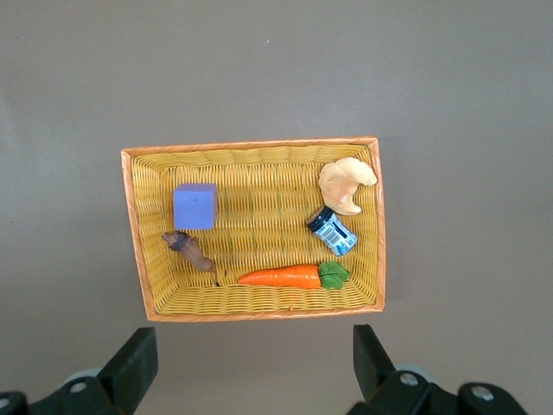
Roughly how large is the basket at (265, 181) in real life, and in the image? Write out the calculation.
True size ≈ 39.2 cm
Edges: (133, 237), (384, 223)
Size in pixels = √((384 - 133)² + (237 - 223)²) = 251 px
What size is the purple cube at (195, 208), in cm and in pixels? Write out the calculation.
True size ≈ 7.3 cm
Edges: (195, 183), (195, 228)
Size in pixels = 228 - 183 = 45 px
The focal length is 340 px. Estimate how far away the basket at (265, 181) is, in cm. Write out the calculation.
Distance = focal length × true size / size in pixels = 340 × 39.2 / 251 = 53.1 cm
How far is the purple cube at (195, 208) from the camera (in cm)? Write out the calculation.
Distance = focal length × true size / size in pixels = 340 × 7.3 / 45 = 55.2 cm
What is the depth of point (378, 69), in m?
0.549
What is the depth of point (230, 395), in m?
0.637
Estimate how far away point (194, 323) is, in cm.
61.6
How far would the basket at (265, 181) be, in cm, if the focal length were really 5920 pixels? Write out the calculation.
Distance = focal length × true size / size in pixels = 5920 × 39.2 / 251 = 924.6 cm
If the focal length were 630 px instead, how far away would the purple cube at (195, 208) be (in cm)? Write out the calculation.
Distance = focal length × true size / size in pixels = 630 × 7.3 / 45 = 102.2 cm
